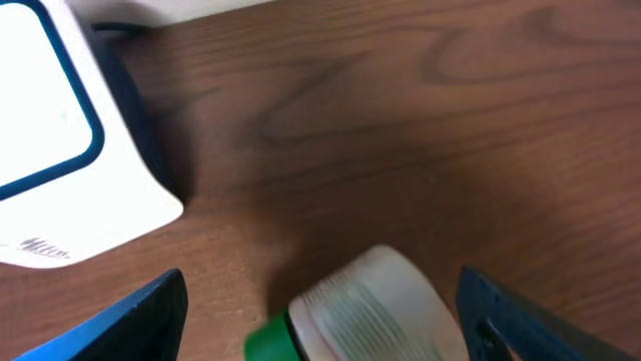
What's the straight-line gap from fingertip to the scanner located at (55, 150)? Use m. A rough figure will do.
0.13 metres
